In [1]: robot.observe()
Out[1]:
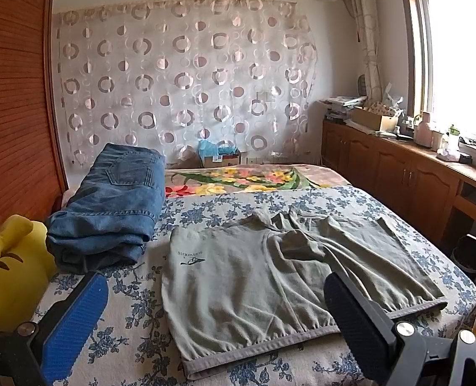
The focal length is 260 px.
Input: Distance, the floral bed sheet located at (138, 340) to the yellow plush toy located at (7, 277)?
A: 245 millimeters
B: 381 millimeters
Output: B
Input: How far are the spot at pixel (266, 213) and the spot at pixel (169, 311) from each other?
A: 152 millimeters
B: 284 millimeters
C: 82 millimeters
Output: B
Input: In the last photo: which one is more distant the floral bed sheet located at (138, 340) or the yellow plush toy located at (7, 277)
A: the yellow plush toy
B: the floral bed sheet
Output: A
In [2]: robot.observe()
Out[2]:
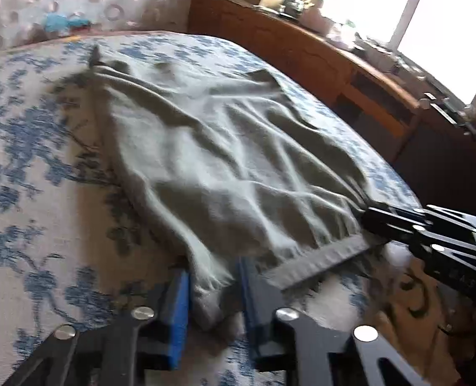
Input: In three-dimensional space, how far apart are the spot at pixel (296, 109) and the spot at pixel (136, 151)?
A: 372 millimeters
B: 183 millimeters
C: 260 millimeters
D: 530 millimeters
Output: B
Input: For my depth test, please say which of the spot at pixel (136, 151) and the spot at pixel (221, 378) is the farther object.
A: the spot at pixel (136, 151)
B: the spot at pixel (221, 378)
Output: A
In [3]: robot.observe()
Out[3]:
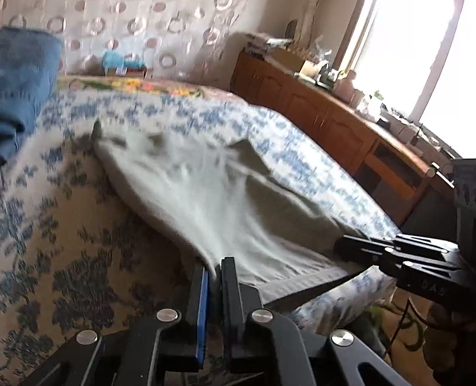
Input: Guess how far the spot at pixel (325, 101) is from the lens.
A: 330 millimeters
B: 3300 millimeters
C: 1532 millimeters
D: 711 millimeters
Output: C
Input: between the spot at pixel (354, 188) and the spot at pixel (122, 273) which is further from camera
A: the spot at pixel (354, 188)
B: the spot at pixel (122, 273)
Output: A
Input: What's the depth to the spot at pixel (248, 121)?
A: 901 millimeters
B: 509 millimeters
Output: B
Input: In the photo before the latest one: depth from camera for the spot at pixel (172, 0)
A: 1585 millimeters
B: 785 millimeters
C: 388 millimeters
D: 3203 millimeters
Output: A
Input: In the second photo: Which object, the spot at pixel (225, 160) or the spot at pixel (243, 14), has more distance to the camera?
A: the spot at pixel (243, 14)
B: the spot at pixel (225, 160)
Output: A
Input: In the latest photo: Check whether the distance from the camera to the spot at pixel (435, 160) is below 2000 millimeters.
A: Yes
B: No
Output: A
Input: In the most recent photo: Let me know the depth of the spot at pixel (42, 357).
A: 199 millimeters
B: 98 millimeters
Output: B
